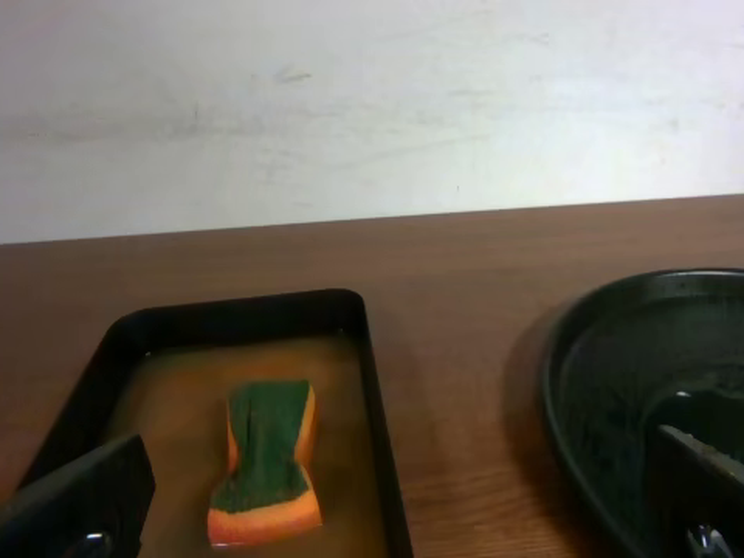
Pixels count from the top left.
Query: How far across, left or right, is the sponge from the jaws?
Result: 6.8 cm to the left.
Query: How far across, left or right, is the black tray seen at (684, 347) from the jaws?
Result: 21.9 cm to the right.
Query: Which one, up or down in the camera frame, makes the tool point straight at the sponge?
Result: Down.
Query: fingertips to the black tray seen at (684, 347), forward component along the gripper's axis only?
Result: 25.5 cm.
Query: remaining TCP advance to the sponge?
Result: 10.5 cm.
